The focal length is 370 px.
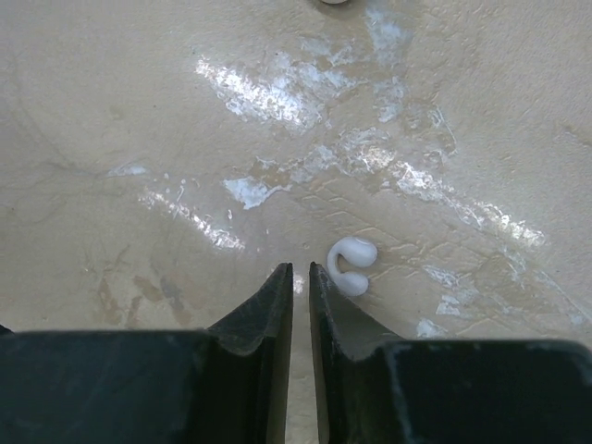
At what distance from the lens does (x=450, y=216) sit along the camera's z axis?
0.565 ft

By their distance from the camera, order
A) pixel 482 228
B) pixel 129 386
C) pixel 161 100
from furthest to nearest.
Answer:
pixel 161 100 → pixel 482 228 → pixel 129 386

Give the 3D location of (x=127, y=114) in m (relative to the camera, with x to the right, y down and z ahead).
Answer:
(-0.095, -0.061, 0.194)

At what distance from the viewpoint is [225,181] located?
7.40 inches

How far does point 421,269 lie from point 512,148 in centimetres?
7.0

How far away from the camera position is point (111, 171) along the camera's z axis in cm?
19.7

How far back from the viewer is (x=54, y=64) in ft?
0.655

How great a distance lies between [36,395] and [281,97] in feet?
0.560

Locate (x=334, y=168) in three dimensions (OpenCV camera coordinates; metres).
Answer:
(0.015, -0.029, 0.179)

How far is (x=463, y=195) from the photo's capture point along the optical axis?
0.561ft

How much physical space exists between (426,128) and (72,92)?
0.190 meters

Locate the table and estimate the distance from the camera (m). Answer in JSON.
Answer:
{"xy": [139, 139], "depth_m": 0.194}

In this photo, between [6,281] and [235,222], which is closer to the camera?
[235,222]

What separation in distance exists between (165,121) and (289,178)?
7.4 cm

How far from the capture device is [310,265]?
0.178 meters

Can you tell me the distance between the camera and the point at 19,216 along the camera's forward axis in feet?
0.680

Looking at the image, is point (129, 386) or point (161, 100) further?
point (161, 100)

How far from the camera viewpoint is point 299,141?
0.595 ft
